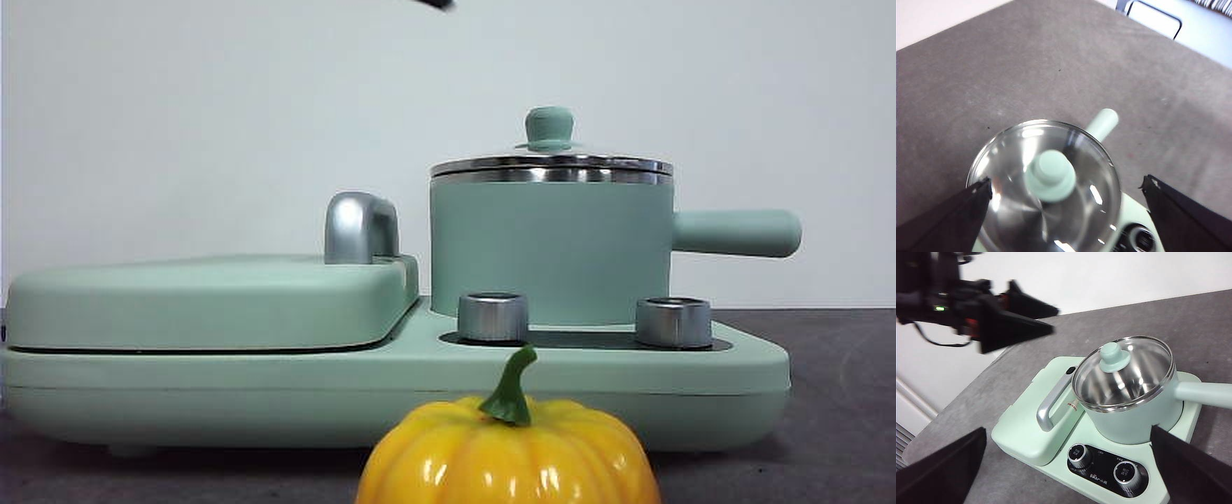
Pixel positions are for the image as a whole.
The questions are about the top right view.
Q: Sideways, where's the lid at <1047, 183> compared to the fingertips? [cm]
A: 1.9 centimetres left or so.
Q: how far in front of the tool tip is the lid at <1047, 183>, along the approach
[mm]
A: Looks like 79 millimetres.
